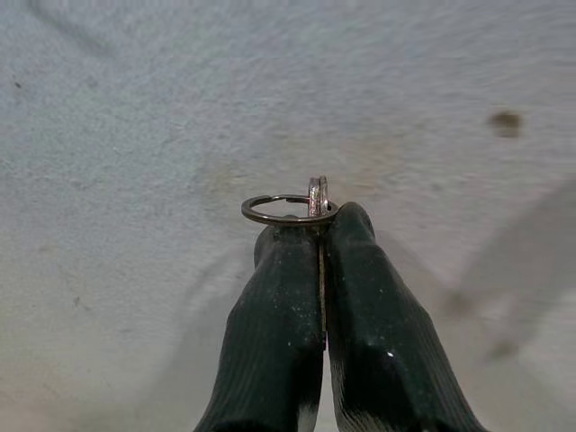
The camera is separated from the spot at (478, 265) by 11 cm.
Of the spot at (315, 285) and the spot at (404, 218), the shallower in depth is the spot at (315, 285).
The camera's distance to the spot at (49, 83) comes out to 11 cm.
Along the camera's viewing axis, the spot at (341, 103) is 9 cm out.
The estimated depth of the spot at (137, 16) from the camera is 9 cm.
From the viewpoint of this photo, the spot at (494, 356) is 13 cm away.
